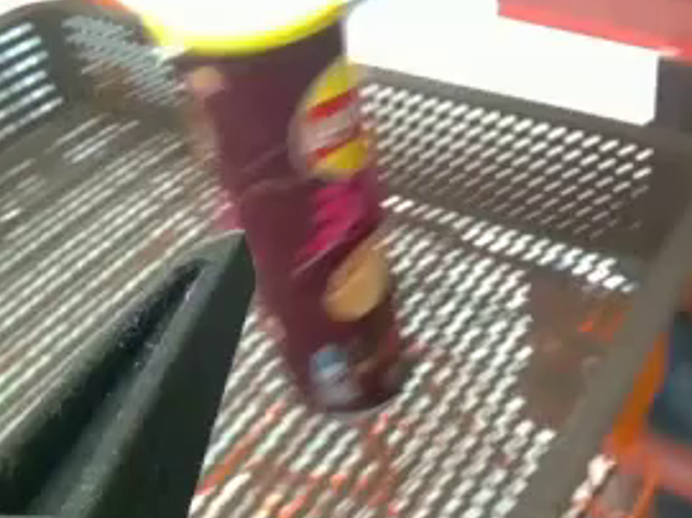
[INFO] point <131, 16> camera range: 61.5 centimeters.
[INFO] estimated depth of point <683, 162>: 43.0 centimeters.
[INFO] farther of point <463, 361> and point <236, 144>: Point <463, 361>.
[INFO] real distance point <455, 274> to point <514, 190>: 6.2 centimeters.
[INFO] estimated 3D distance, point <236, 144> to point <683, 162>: 24.4 centimeters.
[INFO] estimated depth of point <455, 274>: 48.8 centimeters.
